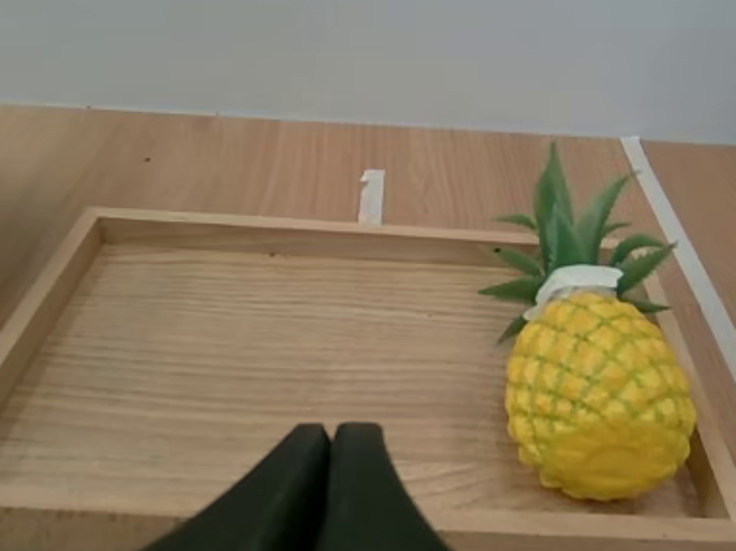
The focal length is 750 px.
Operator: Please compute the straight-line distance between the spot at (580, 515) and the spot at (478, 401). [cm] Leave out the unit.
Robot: 6.8
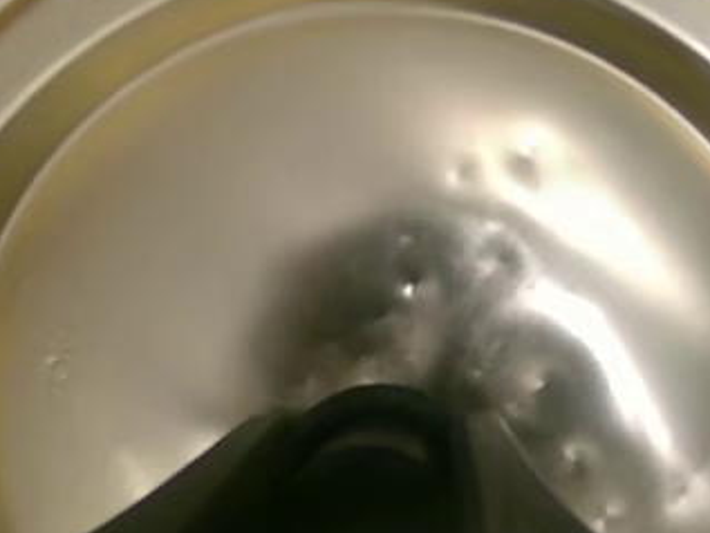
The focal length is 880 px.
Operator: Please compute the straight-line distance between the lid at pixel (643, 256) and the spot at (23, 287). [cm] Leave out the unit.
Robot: 9.6
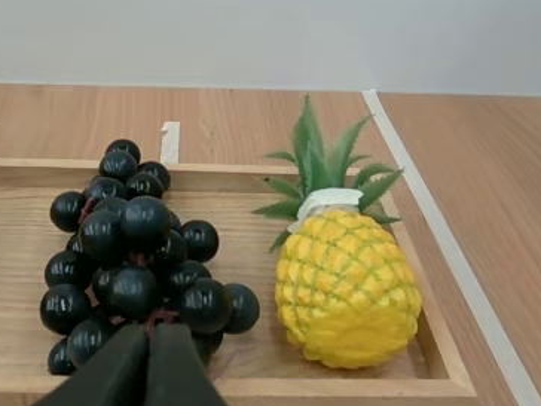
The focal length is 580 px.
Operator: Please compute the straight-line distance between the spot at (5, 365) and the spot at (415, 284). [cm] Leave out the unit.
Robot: 17.4
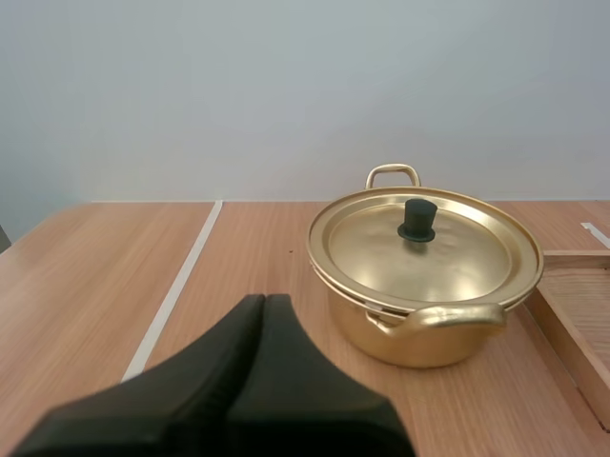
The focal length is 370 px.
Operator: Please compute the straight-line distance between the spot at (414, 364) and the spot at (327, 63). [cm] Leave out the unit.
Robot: 32.2
